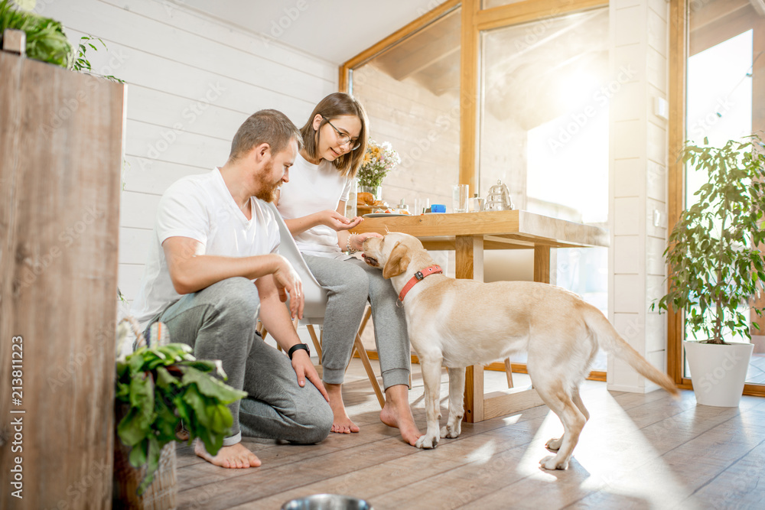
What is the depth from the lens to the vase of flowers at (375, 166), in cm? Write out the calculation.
Edges: (387, 141), (370, 192)
Actual size parallel to the image plane ≈ 31.6 cm
Size in the image = sqrt((387 - 370)^2 + (192 - 141)^2) = 54 px
Focal length ≈ 560 px
Distance = focal length * actual size / size in the image = 560 * 31.6 / 54 = 327.7 cm
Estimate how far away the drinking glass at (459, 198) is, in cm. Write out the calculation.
Edges: (460, 184), (460, 212)
Actual size parallel to the image plane ≈ 14.0 cm
Size in the image = 212 - 184 = 28 px
Distance = focal length * actual size / size in the image = 560 * 14.0 / 28 = 280.0 cm
